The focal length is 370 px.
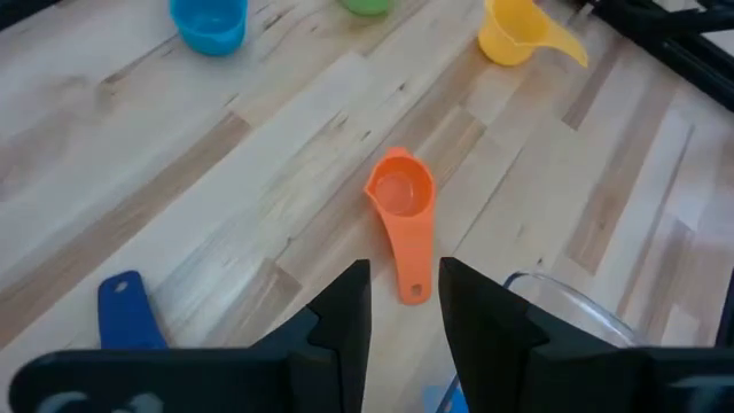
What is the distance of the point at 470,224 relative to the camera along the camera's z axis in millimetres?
366

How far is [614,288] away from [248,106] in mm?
410

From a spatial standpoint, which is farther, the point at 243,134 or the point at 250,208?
the point at 243,134

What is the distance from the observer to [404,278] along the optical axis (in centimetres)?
31.9

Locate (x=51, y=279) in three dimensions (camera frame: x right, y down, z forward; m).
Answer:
(-0.237, 0.051, 0.273)

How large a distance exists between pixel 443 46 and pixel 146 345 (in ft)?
1.39

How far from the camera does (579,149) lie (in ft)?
1.42

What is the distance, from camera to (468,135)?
1.326 ft

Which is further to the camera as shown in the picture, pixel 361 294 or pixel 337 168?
pixel 337 168

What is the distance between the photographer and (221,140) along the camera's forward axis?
34.1 cm

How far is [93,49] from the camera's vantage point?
34.4cm

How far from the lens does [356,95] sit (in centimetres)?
39.1

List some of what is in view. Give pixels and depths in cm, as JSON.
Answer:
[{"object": "dark blue measuring cup", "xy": [122, 312], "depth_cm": 26.3}]

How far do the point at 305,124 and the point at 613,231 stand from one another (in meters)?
0.35

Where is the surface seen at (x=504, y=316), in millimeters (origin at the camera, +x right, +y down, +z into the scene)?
(25, 20, 69)

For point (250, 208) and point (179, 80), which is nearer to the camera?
point (250, 208)

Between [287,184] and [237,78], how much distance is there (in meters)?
0.12

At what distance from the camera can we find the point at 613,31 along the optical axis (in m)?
0.53
